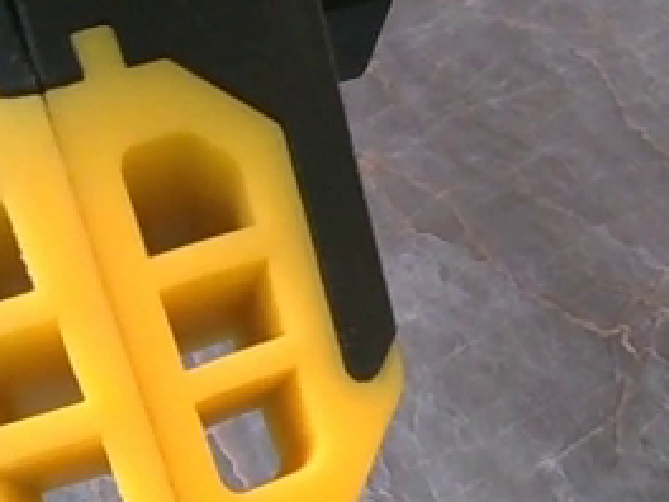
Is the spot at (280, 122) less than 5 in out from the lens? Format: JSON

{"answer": true}

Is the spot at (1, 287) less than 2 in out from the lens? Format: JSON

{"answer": false}

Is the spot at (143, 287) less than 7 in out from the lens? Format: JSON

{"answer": true}

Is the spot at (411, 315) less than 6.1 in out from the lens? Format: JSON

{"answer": false}

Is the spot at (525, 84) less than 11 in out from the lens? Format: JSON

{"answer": false}

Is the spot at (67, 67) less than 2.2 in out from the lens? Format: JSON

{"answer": false}

